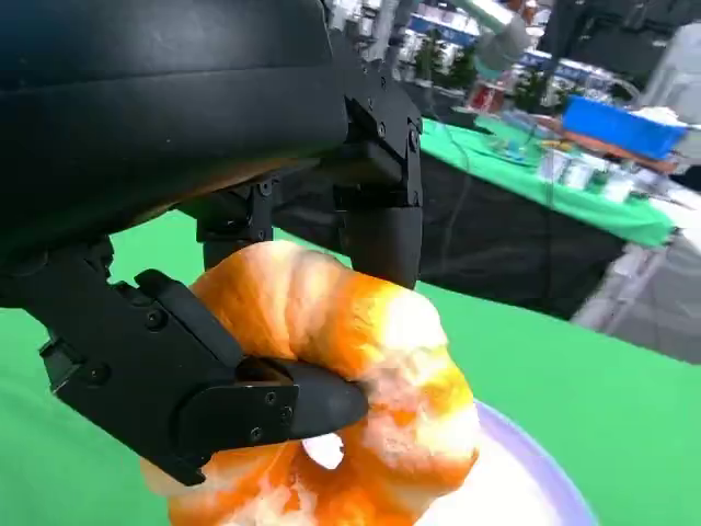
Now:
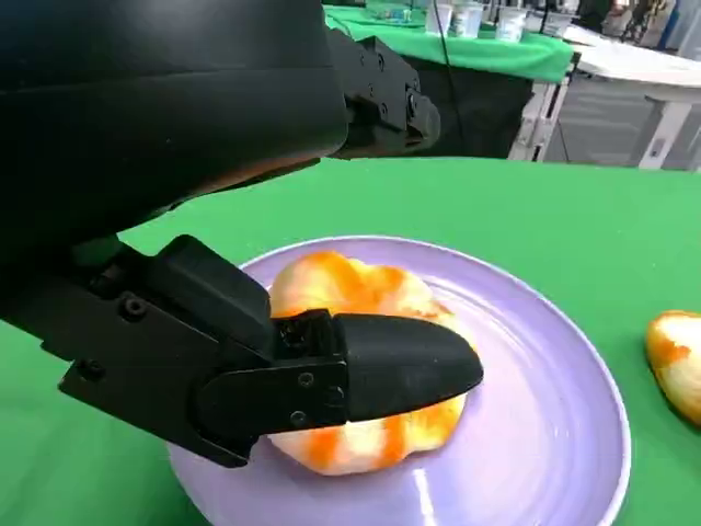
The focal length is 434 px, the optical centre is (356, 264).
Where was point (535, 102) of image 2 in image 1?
[625, 260]
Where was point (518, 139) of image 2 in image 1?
[602, 288]
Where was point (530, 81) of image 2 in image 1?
[623, 241]
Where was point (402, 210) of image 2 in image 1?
[472, 357]
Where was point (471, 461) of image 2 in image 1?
out of view
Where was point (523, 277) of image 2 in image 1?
[563, 459]
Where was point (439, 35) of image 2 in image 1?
[549, 181]
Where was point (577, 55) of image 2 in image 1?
[678, 229]
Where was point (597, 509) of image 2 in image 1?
out of view
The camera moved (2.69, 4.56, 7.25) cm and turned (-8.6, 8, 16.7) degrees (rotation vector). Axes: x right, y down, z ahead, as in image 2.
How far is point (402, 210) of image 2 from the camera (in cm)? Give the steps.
In image 1: (472, 357)
Lens distortion: small
Without the rotation = (472, 357) rotated by (8.6, -8, -16.7) degrees = (420, 263)
Disparity in y = 263 - 210 = 53 px
Pixels from centre = 263 - 264 = -1 px
Depth = (focal length * move down - pixels from centre * move ahead) / disparity = (434 * 4.56 - (-1) * 7.25) / 53 = (1979.04 - (-7.25)) / 53 = 1986.29 / 53 = 37.5 cm
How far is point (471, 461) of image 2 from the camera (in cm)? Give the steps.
In image 1: out of view, so can't triangulate
Depth: about 17.6 cm
